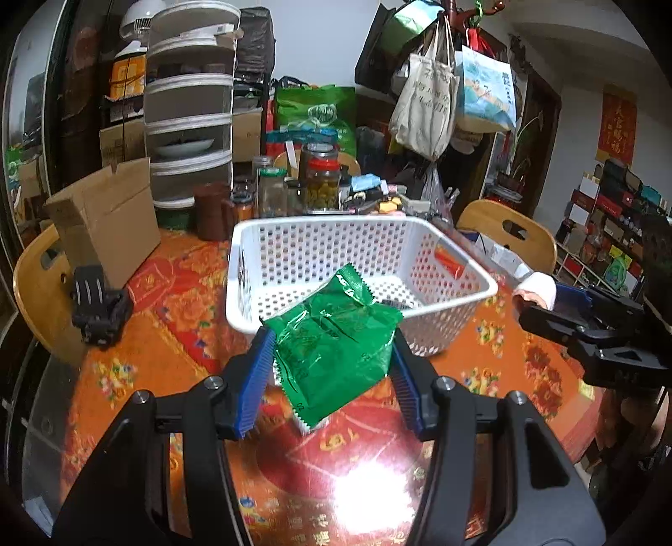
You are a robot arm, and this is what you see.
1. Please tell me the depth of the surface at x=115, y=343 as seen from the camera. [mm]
274
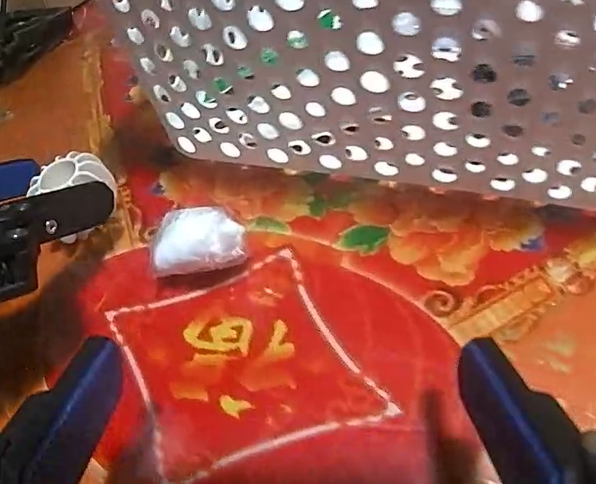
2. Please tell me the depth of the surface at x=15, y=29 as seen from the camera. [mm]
353
